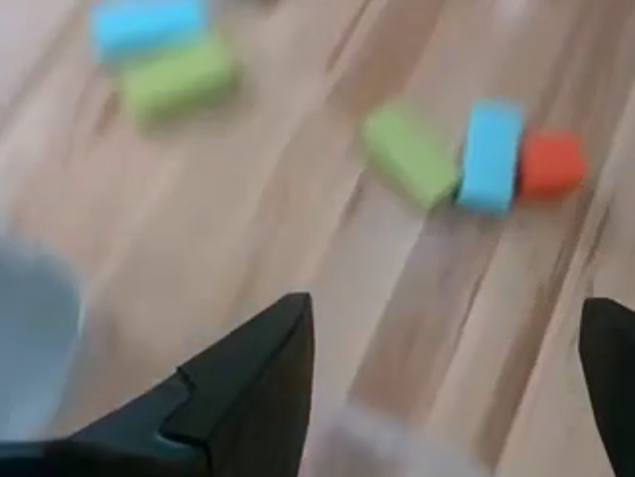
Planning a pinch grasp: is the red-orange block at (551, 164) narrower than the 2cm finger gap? No
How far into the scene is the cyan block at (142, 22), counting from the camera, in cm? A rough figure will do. About 35cm.
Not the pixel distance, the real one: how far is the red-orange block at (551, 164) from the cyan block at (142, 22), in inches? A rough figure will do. Around 9in, point to point.
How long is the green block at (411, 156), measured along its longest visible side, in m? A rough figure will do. Approximately 0.06m.
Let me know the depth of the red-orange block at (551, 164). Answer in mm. It's roughly 359mm from the lens.
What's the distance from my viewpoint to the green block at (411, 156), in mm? 360mm, roughly.
